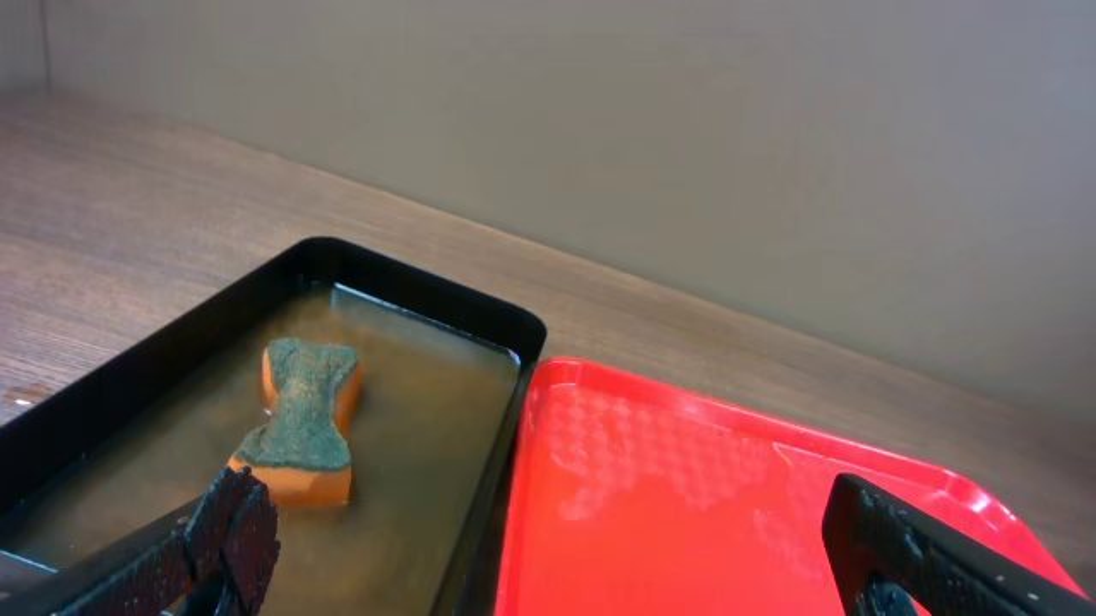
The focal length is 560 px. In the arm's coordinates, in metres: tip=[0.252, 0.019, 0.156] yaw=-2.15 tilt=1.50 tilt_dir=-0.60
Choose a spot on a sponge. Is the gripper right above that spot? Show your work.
Sponge: at (295, 450)
Going straight down, the gripper lands: below the image
Offset right in the image ~ -0.075 m
Offset up in the image ~ 0.118 m
Image right, in the arm's axes = (cos(yaw), sin(yaw)) = (cos(-2.15), sin(-2.15)) = (-0.547, -0.837)
Image up, in the arm's axes = (-sin(yaw), cos(yaw)) = (0.837, -0.547)
Move = offset right * image right + offset up * image up = -0.075 * (-0.547, -0.837) + 0.118 * (0.837, -0.547) = (0.140, -0.002) m
Goal = tip + move = (0.252, 0.019) + (0.140, -0.002) = (0.392, 0.017) m
Length of the move = sqrt(0.140**2 + (-0.002)**2) = 0.140 m
Lined up (within 0.02 m)? 0.140 >= 0.02, so no
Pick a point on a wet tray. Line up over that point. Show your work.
Wet tray: at (120, 447)
Going straight down, the gripper lands: below the image
Offset right in the image ~ -0.152 m
Offset up in the image ~ 0.121 m
Image right, in the arm's axes = (cos(yaw), sin(yaw)) = (cos(-2.15), sin(-2.15)) = (-0.547, -0.837)
Image up, in the arm's axes = (-sin(yaw), cos(yaw)) = (0.837, -0.547)
Move = offset right * image right + offset up * image up = -0.152 * (-0.547, -0.837) + 0.121 * (0.837, -0.547) = (0.184, 0.061) m
Goal = tip + move = (0.252, 0.019) + (0.184, 0.061) = (0.436, 0.080) m
Length of the move = sqrt(0.184**2 + 0.061**2) = 0.194 m
Lined up before the move (within 0.02 m)? 0.194 >= 0.02, so no
